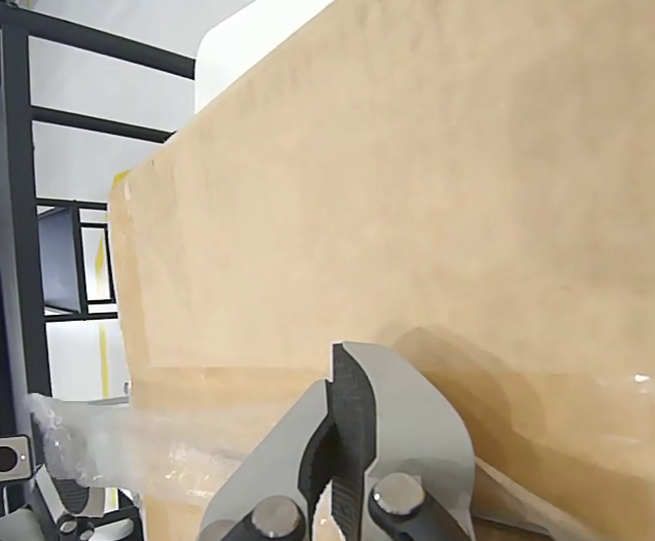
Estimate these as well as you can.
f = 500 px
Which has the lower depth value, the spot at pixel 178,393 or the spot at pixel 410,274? the spot at pixel 410,274
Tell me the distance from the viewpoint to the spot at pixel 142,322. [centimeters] 23.9 cm
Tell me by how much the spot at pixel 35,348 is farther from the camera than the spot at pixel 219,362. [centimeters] 38.4 cm
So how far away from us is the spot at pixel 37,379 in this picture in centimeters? 57.4 cm
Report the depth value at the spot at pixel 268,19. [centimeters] 43.9 cm
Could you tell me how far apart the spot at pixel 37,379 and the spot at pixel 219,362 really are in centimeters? 49.3 cm
